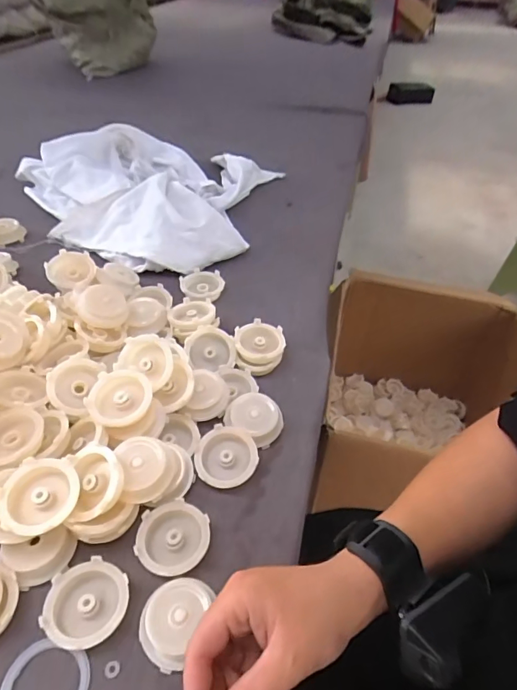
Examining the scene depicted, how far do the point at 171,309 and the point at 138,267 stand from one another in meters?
0.109

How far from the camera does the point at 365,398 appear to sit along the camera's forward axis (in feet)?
4.209

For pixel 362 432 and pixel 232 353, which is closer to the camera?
pixel 232 353

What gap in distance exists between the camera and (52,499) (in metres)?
0.328

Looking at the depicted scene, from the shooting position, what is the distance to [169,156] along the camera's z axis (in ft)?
2.656

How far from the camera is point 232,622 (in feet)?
0.809

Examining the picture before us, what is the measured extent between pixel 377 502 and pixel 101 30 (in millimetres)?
1511

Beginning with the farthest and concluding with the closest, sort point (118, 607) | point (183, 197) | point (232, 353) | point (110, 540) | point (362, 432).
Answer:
point (362, 432) > point (183, 197) > point (232, 353) > point (110, 540) > point (118, 607)

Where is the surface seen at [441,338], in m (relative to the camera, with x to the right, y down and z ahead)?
(0.490, -0.019, 1.189)

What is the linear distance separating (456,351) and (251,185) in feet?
2.493

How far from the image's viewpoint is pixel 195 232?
0.582 m

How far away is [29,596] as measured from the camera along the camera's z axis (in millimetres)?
316

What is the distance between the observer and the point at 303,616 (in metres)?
0.246

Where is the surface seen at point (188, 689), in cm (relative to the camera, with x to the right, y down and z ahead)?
(-3.7, 18.2, 23.4)

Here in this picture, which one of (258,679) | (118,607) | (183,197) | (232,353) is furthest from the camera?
(183,197)

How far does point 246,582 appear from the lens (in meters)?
0.257

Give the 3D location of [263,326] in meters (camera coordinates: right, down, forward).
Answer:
(0.006, -0.021, 0.494)

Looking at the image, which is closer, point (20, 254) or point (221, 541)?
point (221, 541)

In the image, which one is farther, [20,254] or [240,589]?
[20,254]

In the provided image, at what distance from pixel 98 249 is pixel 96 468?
360 millimetres

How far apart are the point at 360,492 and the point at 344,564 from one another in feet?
1.618

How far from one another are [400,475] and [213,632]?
22.70 inches

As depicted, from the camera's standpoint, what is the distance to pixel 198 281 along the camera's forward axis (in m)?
0.577
